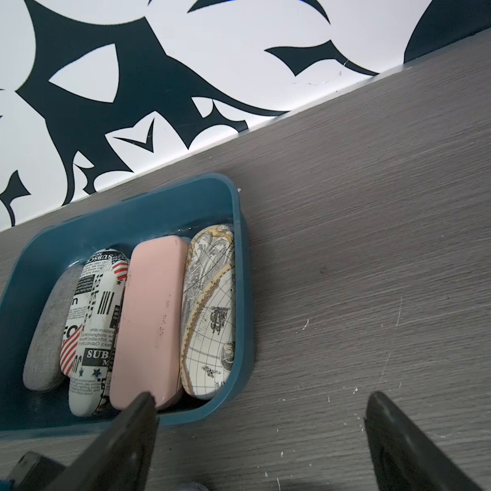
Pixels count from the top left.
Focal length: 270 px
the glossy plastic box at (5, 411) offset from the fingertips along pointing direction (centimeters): 14.5
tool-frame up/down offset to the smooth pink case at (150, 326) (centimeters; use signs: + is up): -9.9
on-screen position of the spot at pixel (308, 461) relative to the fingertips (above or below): below
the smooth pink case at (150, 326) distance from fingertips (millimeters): 214
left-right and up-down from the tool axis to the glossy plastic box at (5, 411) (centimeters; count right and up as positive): (-31.0, -22.0)
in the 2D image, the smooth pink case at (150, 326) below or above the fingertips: above
